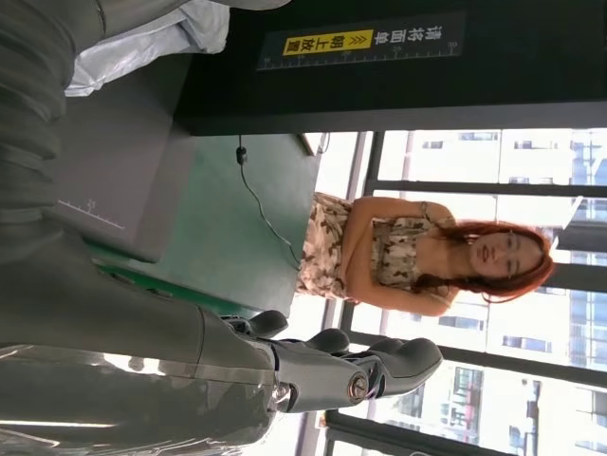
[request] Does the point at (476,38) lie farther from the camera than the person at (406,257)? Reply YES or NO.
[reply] NO
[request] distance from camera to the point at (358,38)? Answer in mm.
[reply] 373 mm
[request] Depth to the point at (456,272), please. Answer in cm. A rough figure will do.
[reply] 108 cm
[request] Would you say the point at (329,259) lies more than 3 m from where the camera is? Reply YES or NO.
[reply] NO
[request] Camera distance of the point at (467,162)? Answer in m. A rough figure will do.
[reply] 3.24 m
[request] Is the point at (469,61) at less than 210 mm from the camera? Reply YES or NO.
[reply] NO
